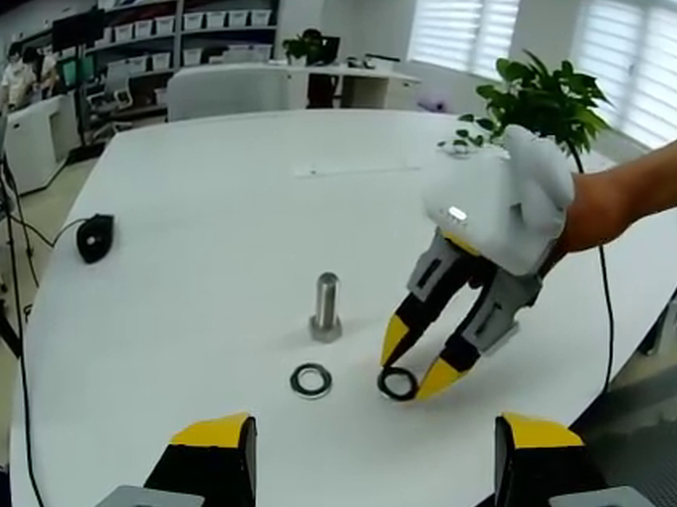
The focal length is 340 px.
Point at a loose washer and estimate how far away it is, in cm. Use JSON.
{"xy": [309, 380], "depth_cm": 28.6}
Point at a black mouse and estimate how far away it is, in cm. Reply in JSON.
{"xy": [94, 237], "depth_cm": 35.5}
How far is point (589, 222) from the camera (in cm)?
19.3
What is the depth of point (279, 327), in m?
0.329
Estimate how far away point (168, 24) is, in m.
2.950
